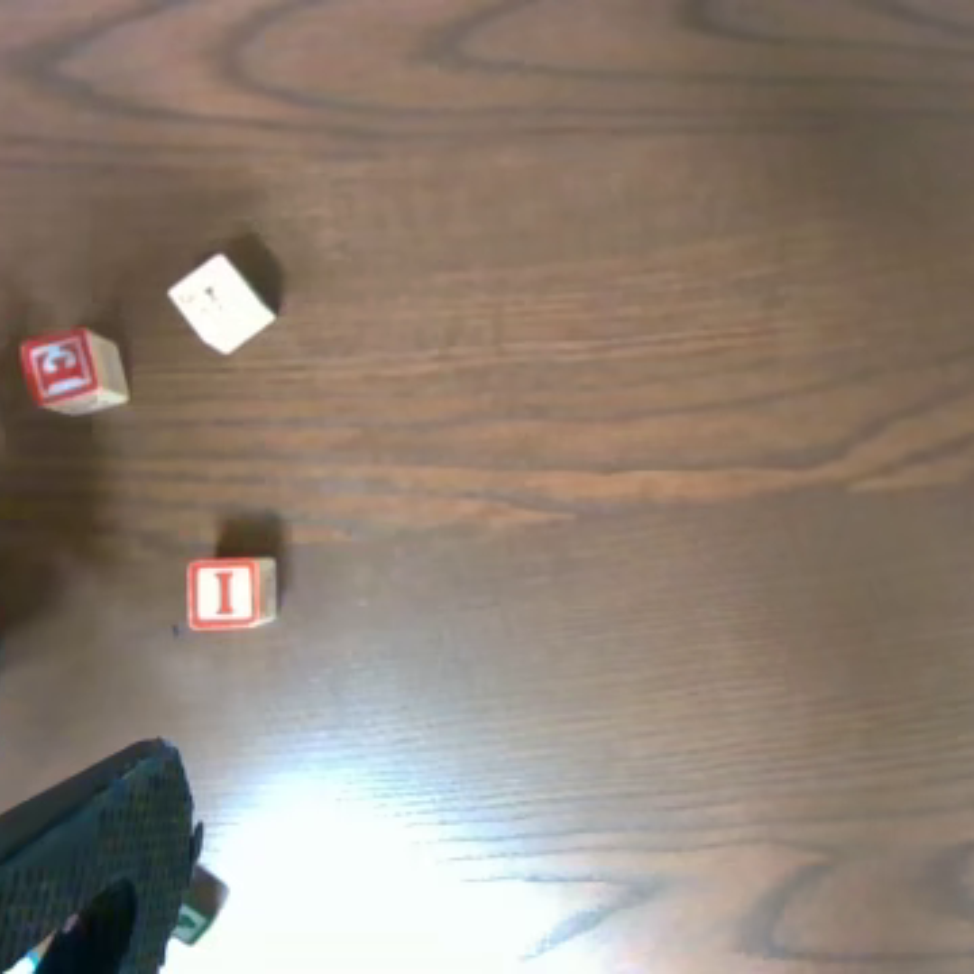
[request] Does the cube located at 223,309 stretch wider than 2 inches? (Y/N)
[reply] N
[request] Not the pixel distance, the real one: how far is the block located at 74,369 from the cube located at 223,309?
[reply] 2.8 inches
